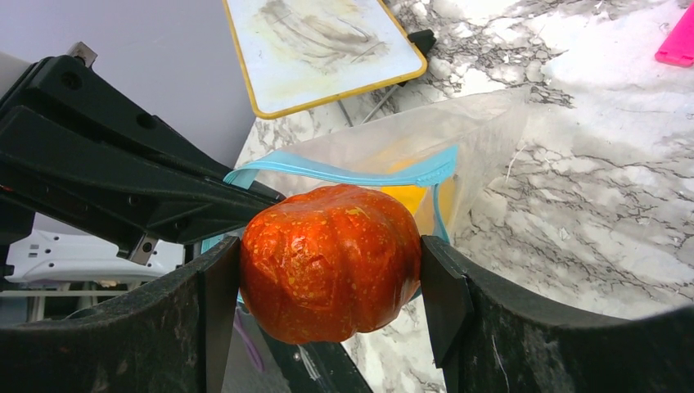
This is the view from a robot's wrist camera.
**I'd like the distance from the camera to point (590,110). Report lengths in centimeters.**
Approx. 31.0 centimeters.

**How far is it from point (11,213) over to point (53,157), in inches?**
Approx. 5.8 inches.

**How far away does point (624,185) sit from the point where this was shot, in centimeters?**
Approx. 28.3 centimeters.

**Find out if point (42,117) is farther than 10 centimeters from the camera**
Yes.

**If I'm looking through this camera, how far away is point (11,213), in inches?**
Approx. 9.6 inches.

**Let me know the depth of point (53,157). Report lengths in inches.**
Approx. 5.8 inches.

